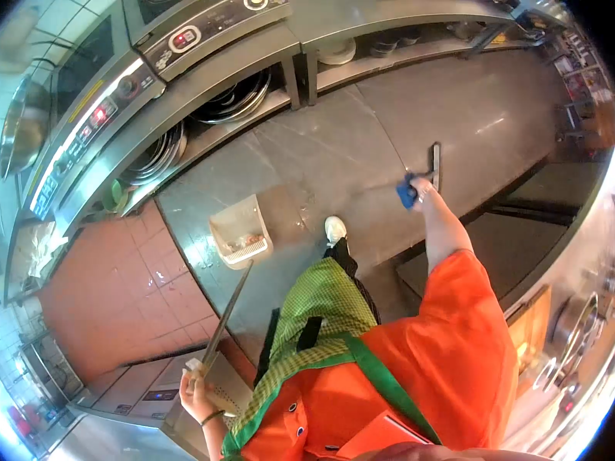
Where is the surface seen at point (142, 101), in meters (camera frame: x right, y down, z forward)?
(-0.466, -0.383, 0.479)

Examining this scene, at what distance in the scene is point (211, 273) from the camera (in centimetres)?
123.3

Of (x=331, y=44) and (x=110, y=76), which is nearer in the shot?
(x=110, y=76)

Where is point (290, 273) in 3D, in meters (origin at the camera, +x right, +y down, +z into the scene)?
(-0.086, 0.220, 1.184)

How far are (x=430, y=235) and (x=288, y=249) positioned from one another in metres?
0.85

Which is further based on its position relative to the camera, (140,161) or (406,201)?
(140,161)

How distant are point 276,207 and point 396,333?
3.249 ft

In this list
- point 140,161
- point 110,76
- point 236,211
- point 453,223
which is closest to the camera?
point 453,223

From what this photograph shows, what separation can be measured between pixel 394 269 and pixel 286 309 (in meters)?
0.60

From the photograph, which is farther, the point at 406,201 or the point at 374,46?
the point at 374,46

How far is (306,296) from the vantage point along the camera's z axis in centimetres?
67.9

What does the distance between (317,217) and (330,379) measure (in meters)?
0.96

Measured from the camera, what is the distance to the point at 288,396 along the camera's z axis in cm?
22.1

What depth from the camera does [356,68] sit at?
0.87 m

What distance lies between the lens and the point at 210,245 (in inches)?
47.89

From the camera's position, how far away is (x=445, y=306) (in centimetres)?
22.8

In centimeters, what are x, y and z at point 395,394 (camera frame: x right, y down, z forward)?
(7.9, 14.1, 15.8)

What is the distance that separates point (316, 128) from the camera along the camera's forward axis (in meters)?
1.11

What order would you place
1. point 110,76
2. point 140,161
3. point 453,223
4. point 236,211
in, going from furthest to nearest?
point 236,211
point 140,161
point 110,76
point 453,223

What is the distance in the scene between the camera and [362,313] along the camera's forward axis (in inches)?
21.75

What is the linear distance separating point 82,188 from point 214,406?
850 millimetres

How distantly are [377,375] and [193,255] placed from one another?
124.5cm

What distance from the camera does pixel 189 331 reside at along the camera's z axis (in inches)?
49.93
